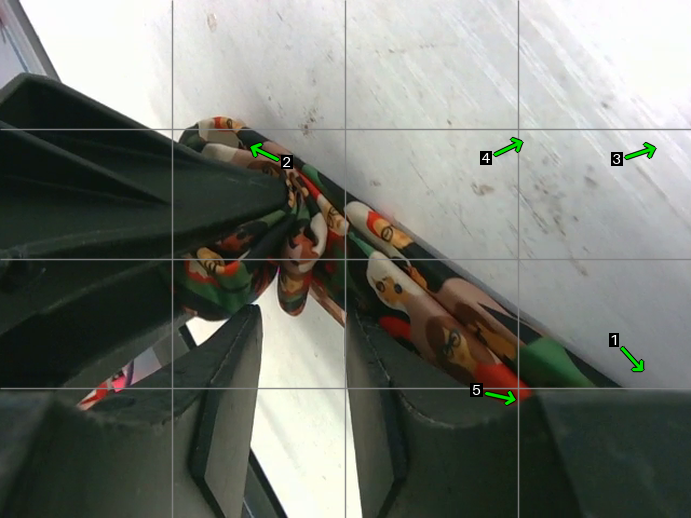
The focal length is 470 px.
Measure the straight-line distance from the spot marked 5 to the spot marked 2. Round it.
approx. 5 in
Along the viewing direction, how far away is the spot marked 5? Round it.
approx. 4 in
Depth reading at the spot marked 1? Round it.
approx. 4 in
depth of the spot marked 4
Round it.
approx. 4 in
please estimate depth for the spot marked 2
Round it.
approx. 6 in
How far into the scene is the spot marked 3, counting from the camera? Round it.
approx. 3 in
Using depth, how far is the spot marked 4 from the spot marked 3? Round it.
approx. 1 in
